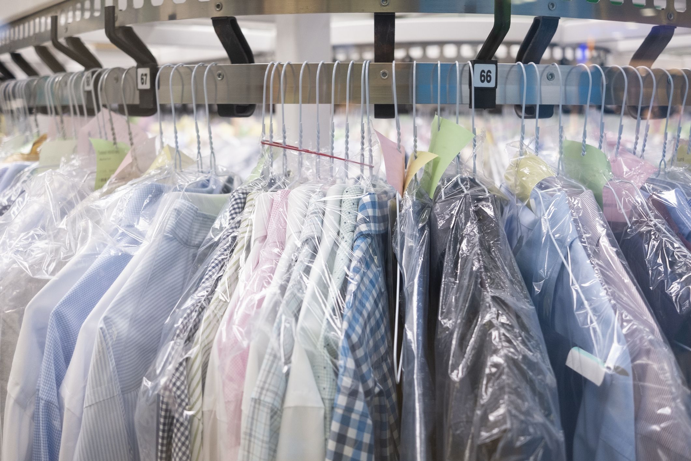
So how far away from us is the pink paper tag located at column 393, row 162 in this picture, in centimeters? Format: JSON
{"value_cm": 61}
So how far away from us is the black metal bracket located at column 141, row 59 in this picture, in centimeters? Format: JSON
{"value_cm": 77}
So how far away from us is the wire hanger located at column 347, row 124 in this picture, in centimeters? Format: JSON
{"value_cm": 65}
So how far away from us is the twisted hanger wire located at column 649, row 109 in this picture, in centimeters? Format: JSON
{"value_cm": 67}
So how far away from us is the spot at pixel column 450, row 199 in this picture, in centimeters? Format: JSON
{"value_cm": 58}
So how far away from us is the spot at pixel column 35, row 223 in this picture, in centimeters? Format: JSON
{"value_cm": 71}
